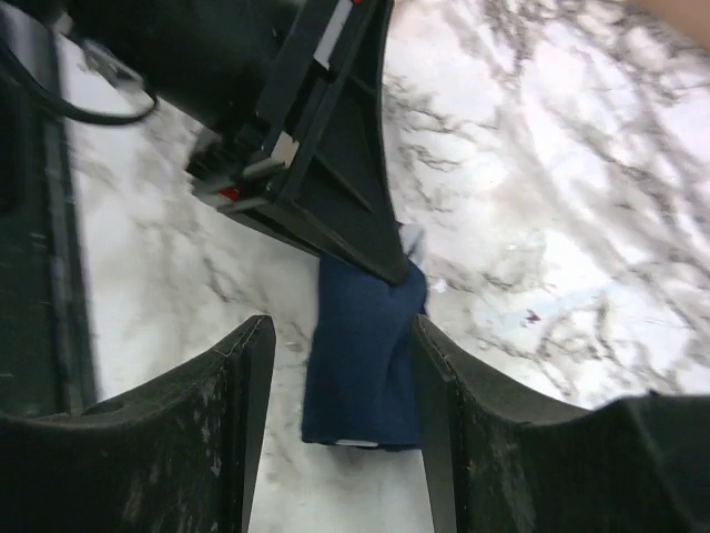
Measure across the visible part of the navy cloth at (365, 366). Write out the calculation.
Actual size ≈ 6.6 cm
Endpoints: (360, 439), (373, 277)
Size in the image = sqrt((373 - 360)^2 + (439 - 277)^2) = 163 px
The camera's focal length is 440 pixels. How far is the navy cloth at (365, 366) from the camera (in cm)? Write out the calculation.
Depth = focal length * actual size / size in the image = 440 * 6.6 / 163 = 17.8 cm
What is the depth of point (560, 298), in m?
0.213
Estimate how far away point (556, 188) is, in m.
0.239
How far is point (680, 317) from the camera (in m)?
0.204
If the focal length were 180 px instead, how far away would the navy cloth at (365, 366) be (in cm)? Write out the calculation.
Depth = focal length * actual size / size in the image = 180 * 6.6 / 163 = 7.3 cm
